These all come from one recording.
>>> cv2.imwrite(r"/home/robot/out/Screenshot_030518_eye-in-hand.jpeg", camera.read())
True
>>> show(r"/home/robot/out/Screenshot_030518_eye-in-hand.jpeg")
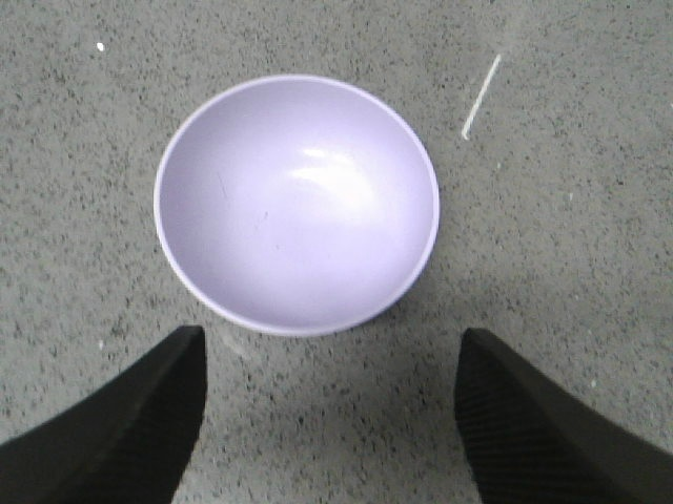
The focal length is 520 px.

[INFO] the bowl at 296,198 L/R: left
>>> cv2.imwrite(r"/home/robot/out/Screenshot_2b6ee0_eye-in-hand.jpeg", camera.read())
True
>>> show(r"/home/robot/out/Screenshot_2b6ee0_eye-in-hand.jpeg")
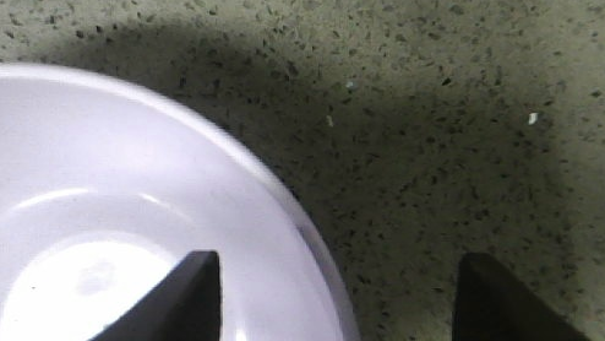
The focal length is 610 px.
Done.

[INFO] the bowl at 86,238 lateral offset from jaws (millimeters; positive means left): 68
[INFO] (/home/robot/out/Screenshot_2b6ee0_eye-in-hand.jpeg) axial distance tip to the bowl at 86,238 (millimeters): 43
